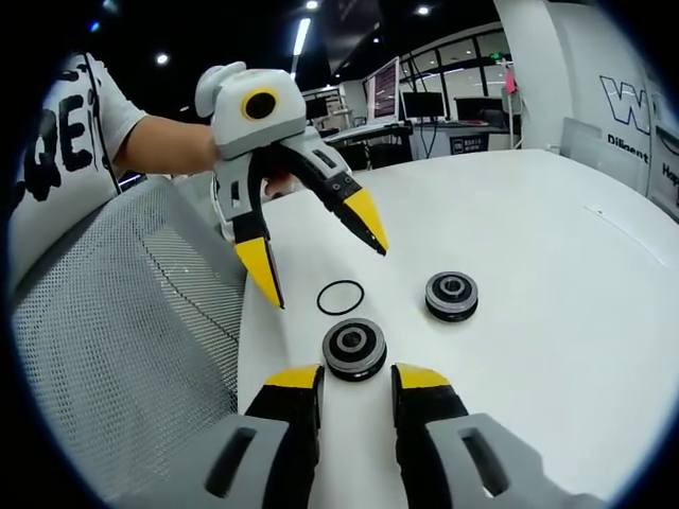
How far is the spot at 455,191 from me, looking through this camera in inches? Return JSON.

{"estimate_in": 13.9}

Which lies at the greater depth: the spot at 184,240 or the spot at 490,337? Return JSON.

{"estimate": "spot at 184,240"}

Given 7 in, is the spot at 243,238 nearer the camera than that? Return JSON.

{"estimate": true}

